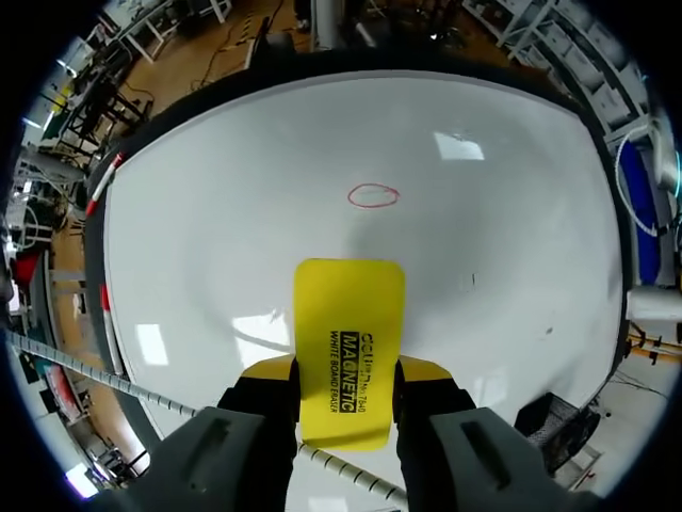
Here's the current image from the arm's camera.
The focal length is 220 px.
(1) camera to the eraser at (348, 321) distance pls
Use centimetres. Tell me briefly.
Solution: The camera is 9.0 centimeters from the eraser at (348, 321).
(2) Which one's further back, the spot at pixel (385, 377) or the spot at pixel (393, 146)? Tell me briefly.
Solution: The spot at pixel (393, 146), it's more distant.
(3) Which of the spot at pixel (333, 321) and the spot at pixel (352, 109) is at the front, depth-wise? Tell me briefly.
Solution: Pretty sure it's the spot at pixel (333, 321).
